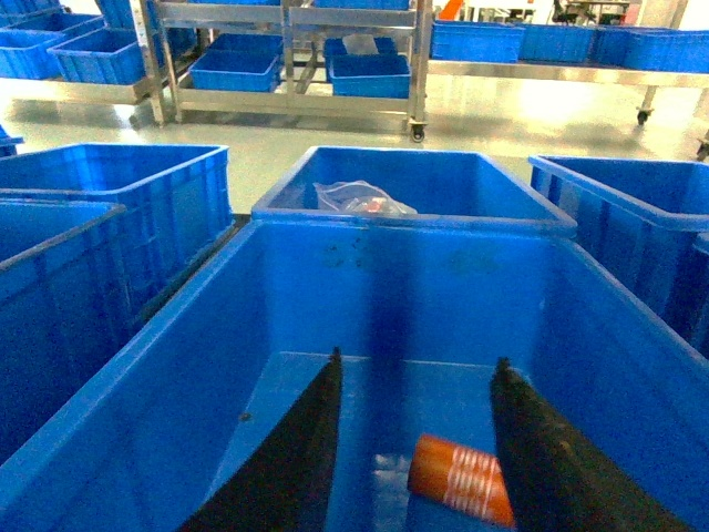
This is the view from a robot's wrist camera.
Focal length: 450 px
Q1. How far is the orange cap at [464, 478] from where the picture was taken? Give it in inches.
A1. 12.5 inches

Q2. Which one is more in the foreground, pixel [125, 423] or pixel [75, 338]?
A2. pixel [125, 423]

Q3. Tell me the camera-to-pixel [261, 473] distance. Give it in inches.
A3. 2.6 inches

